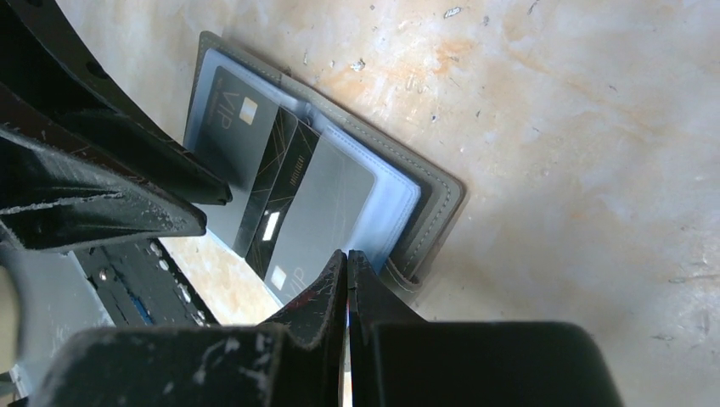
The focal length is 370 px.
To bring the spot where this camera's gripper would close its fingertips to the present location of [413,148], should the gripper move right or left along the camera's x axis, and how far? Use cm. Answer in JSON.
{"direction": "right", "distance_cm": 2.5}

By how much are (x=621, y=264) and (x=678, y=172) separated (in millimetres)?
29

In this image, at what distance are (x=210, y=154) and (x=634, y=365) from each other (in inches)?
7.86

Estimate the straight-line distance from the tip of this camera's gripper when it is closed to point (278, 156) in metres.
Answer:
0.059

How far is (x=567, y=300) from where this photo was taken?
0.118 metres

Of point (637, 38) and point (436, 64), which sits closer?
point (637, 38)

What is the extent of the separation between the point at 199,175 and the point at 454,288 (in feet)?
0.416

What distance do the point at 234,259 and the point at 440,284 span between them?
13.4 cm

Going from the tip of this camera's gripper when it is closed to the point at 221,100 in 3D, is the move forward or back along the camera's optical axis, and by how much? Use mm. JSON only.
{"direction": "forward", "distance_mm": 36}

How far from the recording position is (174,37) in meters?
0.232

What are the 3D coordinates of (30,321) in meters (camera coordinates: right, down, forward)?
(-0.469, 0.165, 0.517)

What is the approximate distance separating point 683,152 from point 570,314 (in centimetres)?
5.7

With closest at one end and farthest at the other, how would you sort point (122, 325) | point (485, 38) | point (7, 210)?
point (485, 38)
point (7, 210)
point (122, 325)

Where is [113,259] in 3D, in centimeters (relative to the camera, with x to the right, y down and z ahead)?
(-22.1, 4.7, 32.6)

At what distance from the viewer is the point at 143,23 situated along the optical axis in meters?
0.252

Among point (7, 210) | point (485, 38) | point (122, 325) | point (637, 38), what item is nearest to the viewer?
point (637, 38)

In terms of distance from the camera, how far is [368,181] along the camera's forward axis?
0.469ft

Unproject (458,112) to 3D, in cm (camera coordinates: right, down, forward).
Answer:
(3.5, -3.4, 13.1)

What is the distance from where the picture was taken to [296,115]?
0.162 meters

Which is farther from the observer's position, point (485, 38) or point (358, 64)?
point (358, 64)

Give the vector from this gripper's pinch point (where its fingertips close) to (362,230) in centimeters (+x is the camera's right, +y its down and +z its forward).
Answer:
(0.5, -1.1, -0.2)

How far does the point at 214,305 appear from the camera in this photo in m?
0.243

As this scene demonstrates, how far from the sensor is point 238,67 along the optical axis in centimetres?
17.7

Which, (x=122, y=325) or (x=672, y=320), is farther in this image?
(x=122, y=325)

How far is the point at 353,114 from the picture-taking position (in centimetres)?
15.8

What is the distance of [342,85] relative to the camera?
0.159 m

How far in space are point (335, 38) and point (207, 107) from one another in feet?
0.259
